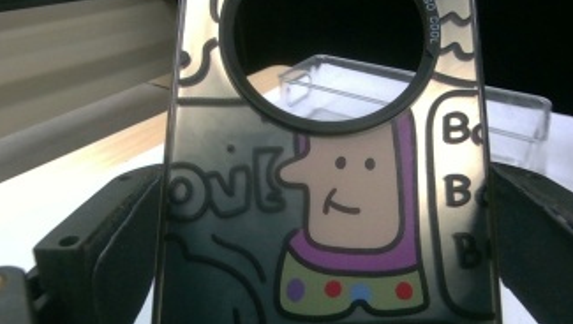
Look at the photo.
Question: how far between the surface at (515, 182) and the surface at (355, 220)
Use centimetres.
Answer: around 3.3 centimetres

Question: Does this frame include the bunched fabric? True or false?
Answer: false

